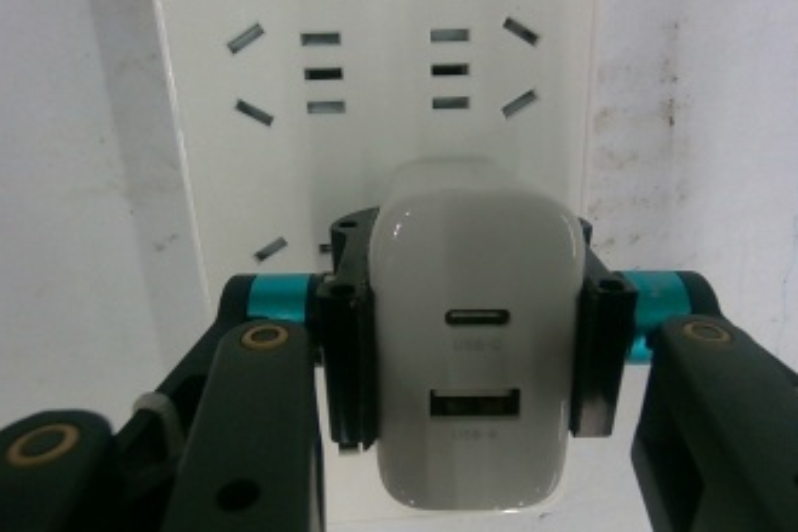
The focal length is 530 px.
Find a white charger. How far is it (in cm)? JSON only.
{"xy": [475, 262], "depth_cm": 8.4}
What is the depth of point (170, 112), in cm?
12.8
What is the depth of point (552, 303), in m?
0.086
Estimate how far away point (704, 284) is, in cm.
9.3
